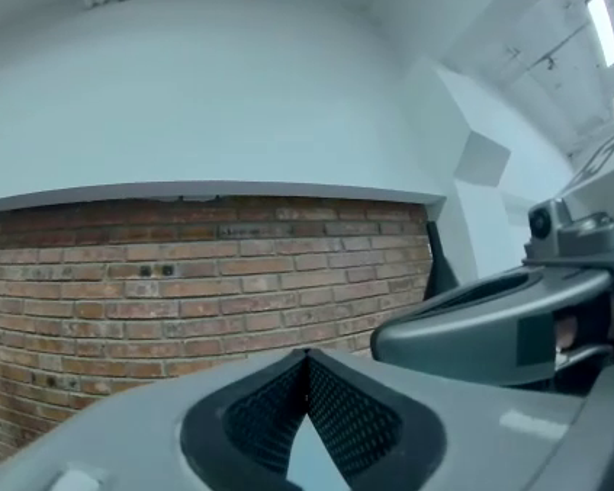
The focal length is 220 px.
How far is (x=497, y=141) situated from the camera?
2.476ft

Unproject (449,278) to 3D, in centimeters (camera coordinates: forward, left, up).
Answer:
(54.1, -39.5, -9.1)

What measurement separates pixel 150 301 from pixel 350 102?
1.04 meters

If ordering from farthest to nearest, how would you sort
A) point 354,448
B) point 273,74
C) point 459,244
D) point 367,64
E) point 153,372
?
point 367,64 > point 459,244 > point 273,74 > point 153,372 > point 354,448

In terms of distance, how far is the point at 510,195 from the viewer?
1.26m

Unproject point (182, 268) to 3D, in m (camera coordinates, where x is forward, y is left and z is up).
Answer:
(0.623, 0.385, -0.069)

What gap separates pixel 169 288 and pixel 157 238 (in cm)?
16.2

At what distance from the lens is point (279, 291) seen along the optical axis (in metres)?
0.69

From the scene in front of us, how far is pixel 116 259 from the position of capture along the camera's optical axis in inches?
22.21

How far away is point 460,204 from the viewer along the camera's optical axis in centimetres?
78.7

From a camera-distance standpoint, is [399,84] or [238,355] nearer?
[238,355]

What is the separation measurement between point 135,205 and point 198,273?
0.32 metres

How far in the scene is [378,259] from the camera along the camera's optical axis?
32.65 inches

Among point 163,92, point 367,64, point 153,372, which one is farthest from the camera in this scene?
point 367,64

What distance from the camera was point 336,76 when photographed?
84.5 cm

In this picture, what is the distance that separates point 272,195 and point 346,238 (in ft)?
1.03

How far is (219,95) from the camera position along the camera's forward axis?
65.0 cm

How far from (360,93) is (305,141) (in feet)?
1.47

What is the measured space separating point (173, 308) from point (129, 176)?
1.327ft

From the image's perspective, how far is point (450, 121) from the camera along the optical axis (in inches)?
30.00

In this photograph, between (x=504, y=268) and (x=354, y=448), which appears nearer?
(x=354, y=448)

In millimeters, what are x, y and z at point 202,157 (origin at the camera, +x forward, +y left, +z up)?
(583, 306, 257)

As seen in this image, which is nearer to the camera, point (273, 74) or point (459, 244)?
point (273, 74)
